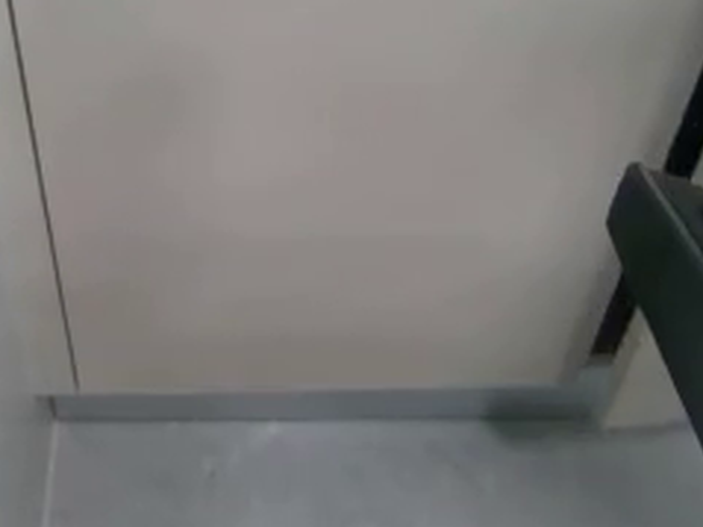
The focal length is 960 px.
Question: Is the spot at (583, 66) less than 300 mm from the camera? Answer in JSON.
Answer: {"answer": false}

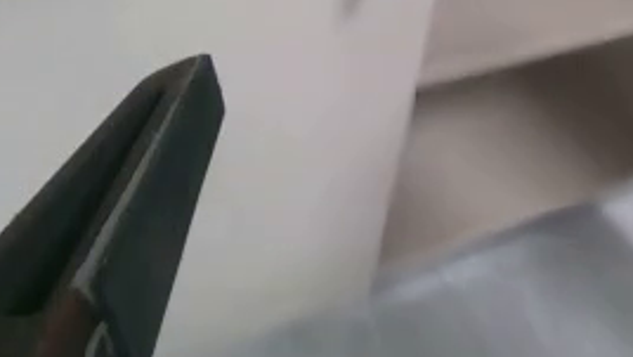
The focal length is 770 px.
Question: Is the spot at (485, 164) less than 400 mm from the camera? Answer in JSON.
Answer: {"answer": false}

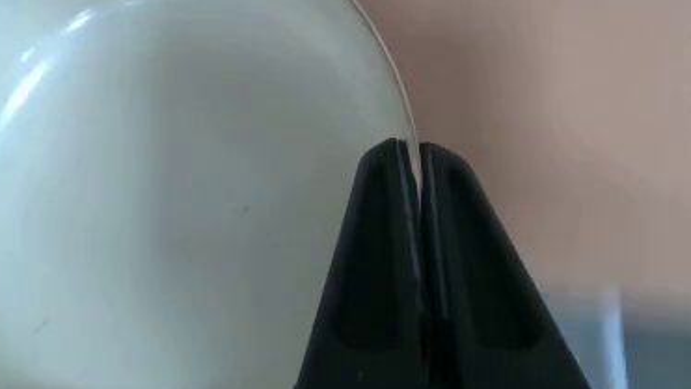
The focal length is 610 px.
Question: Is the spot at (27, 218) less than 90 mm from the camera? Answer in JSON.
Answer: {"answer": false}

